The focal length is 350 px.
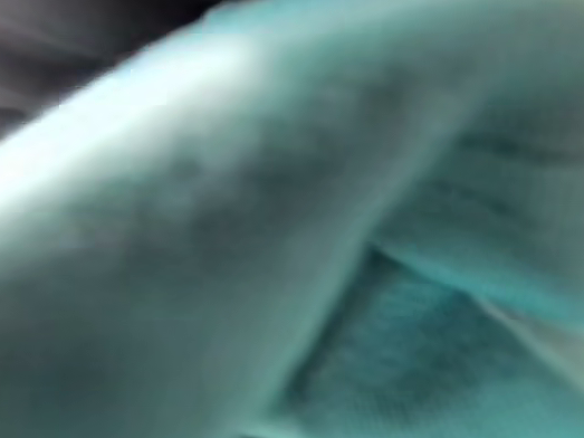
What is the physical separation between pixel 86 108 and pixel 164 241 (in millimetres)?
30

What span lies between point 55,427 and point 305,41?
0.083 metres

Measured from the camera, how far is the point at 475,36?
0.072m

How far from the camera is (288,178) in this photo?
69 mm

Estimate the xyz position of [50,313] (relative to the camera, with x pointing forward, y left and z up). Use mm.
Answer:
(54, 40, -16)

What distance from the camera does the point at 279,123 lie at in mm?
70

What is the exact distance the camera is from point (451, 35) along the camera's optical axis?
7.2 centimetres

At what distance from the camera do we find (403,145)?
72 mm

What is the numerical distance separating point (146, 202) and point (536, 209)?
0.074m

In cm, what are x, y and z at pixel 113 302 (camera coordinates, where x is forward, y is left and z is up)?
(5.8, 3.1, -1.4)

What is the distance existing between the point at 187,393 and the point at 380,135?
6.0 cm

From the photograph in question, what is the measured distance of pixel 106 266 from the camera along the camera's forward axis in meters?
0.059

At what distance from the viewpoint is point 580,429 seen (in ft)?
0.210

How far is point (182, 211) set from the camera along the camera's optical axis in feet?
0.214

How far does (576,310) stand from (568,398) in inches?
0.67

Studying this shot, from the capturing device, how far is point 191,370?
0.060 metres

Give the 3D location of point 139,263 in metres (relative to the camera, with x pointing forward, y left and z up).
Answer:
(0.061, 0.028, -0.008)

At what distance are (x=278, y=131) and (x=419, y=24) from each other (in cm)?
3.3
